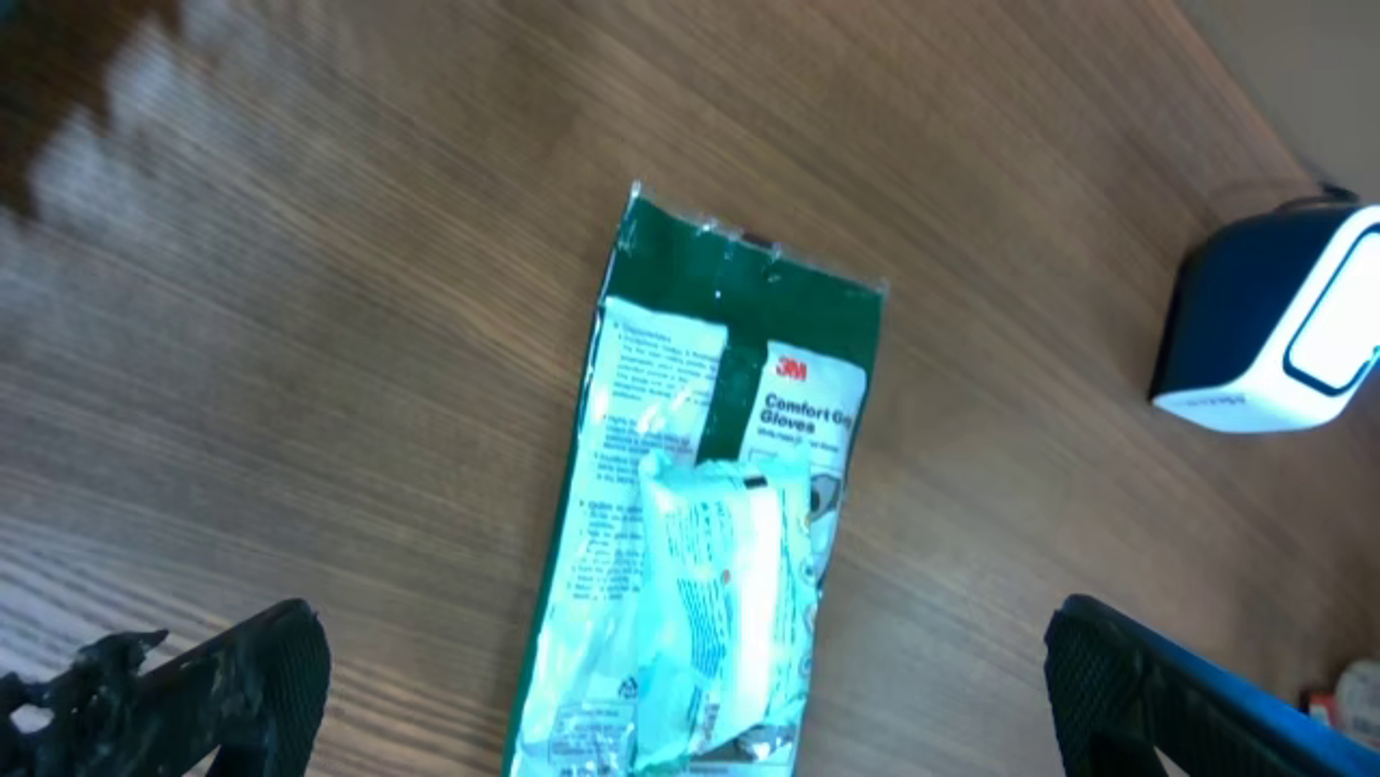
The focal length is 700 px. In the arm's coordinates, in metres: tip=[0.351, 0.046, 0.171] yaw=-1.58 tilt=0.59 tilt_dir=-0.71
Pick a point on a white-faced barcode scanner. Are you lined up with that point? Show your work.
White-faced barcode scanner: at (1273, 331)
Where the gripper would land: (493, 468)
Offset right in the image ≈ 0.378 m
Offset up in the image ≈ 0.061 m
Image right, in the arm's axes = (cos(yaw), sin(yaw)) = (cos(-1.58), sin(-1.58)) = (-0.009, -1.000)
Image up, in the arm's axes = (-sin(yaw), cos(yaw)) = (1.000, -0.009)
Move = offset right * image right + offset up * image up = 0.378 * (-0.009, -1.000) + 0.061 * (1.000, -0.009) = (0.058, -0.379) m
New position = tip + move = (0.351, 0.046) + (0.058, -0.379) = (0.409, -0.333) m
Distance to move = sqrt(0.058^2 + (-0.379)^2) = 0.383 m
Lined up (within 0.02 m)? 0.383 >= 0.02, so no
